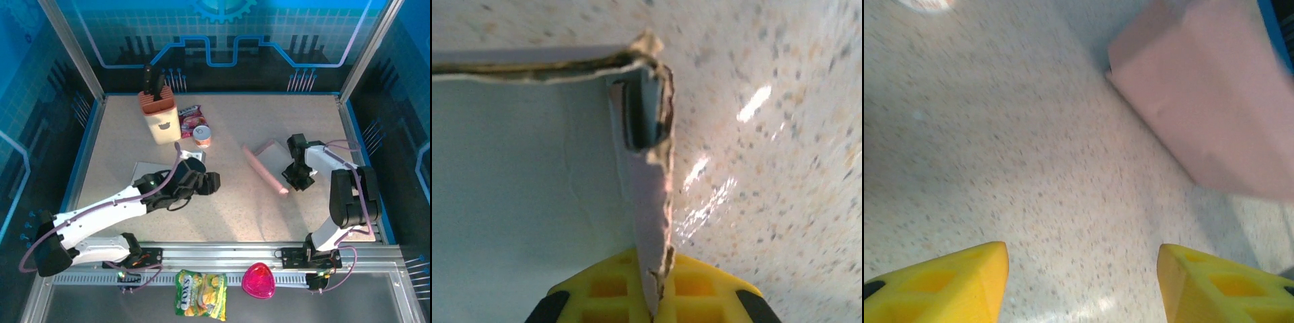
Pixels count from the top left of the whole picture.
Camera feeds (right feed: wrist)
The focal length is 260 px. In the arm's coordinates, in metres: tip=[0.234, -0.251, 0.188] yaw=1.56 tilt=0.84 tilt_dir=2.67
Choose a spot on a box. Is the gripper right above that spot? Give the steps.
Box: pixel (1206, 101)
Where the gripper would land: (1000, 239)
Gap right in the picture ≈ 0.155 m
Gap up in the picture ≈ 0.124 m
Picture right, in the arm's axes = (cos(yaw), sin(yaw)) = (cos(1.56), sin(1.56)) = (0.011, 1.000)
Picture up, in the arm's axes = (-sin(yaw), cos(yaw)) = (-1.000, 0.011)
Move = gap right × picture right + gap up × picture up = 0.155 × (0.011, 1.000) + 0.124 × (-1.000, 0.011) = (-0.122, 0.156) m
New position = tip + move = (0.234, -0.251) + (-0.122, 0.156) = (0.112, -0.095) m
Distance to move = √((-0.122)² + 0.156²) = 0.198 m
Lined up (within 0.02 m)? 0.198 ≥ 0.02, so no
